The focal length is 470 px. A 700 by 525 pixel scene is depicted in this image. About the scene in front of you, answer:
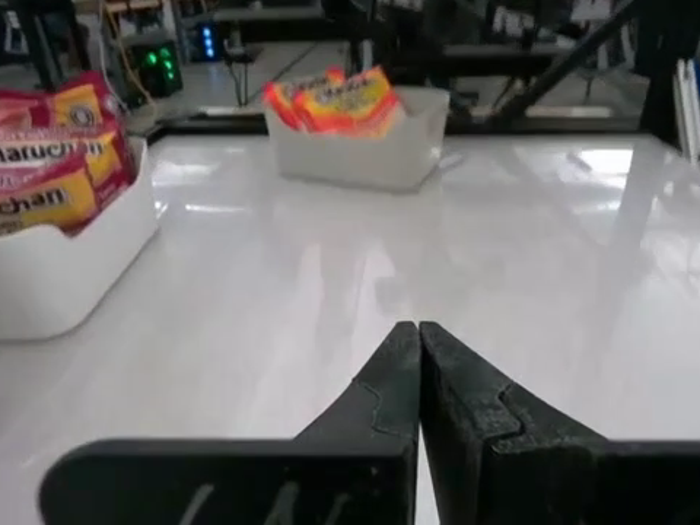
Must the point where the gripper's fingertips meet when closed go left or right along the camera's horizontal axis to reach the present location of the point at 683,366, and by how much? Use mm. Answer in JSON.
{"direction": "right", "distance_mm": 186}

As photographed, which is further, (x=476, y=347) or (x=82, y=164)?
(x=82, y=164)

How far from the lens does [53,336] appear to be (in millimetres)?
328

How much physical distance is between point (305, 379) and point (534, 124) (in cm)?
58.1

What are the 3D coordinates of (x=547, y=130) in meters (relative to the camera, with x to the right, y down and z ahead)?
(0.292, -0.195, 0.681)

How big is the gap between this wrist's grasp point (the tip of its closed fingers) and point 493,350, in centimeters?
20.5

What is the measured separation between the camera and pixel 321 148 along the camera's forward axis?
0.53 metres

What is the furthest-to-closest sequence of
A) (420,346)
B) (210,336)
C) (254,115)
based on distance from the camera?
(254,115)
(210,336)
(420,346)

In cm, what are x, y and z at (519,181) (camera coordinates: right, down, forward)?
(19.6, -9.3, 53.4)

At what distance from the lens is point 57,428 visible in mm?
262

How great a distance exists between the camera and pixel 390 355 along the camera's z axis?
8.6 centimetres

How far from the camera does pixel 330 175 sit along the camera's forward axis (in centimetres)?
54.5

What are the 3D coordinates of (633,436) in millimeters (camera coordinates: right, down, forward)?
(147, 90, 233)

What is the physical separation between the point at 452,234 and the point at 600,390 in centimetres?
20.5

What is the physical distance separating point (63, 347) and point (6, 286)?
0.05 meters

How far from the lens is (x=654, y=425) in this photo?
239mm

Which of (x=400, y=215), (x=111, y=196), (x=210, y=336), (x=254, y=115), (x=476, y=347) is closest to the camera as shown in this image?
(x=476, y=347)

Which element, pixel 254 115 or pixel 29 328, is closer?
pixel 29 328

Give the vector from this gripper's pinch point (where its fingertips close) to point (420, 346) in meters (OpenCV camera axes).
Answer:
(-0.002, -0.004, -0.018)

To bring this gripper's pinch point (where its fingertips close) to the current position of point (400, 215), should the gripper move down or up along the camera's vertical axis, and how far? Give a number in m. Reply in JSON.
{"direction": "up", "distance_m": 0.067}

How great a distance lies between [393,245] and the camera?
0.42 m

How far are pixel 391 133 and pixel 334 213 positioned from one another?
0.332 ft

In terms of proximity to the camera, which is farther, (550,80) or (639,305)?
(550,80)

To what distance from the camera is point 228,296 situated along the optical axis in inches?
14.32

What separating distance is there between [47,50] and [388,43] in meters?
4.45

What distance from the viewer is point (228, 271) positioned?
395 mm

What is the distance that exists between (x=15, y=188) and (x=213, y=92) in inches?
184.60
